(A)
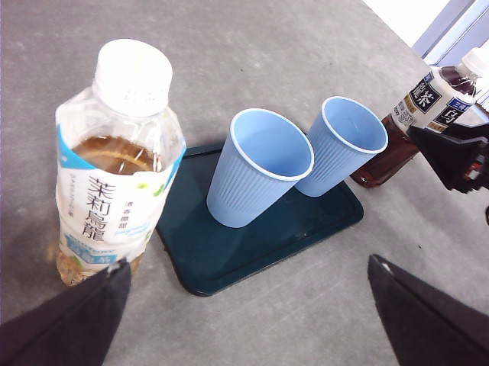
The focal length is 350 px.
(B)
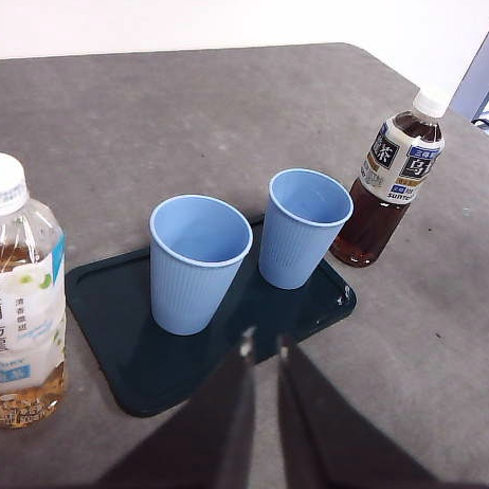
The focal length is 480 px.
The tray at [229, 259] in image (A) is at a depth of 34.6 cm.
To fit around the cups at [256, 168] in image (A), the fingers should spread 7.3 cm.
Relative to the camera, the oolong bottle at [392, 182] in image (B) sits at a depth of 46.6 cm.
